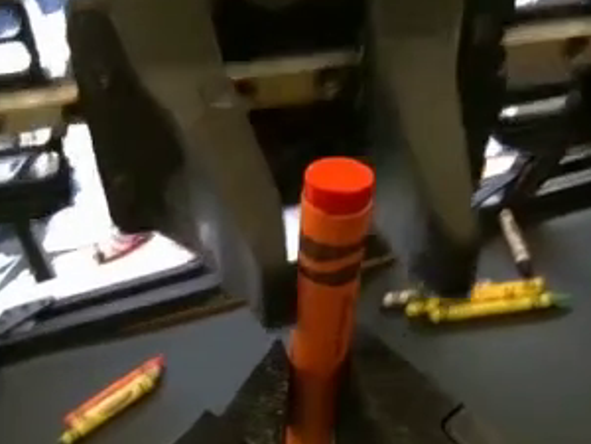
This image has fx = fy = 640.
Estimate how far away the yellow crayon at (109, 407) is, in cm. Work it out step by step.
Physical size ≈ 9.1 cm
Opposite edges: (58, 443), (160, 372)
Size in the image = √((160 − 58)² + (443 − 372)²) = 124 px
Depth = focal length × physical size / size in the image = 640 × 9.1 / 124 = 47.0 cm
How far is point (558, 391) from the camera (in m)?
0.364
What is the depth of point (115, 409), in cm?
47.6
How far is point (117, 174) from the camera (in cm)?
15.3
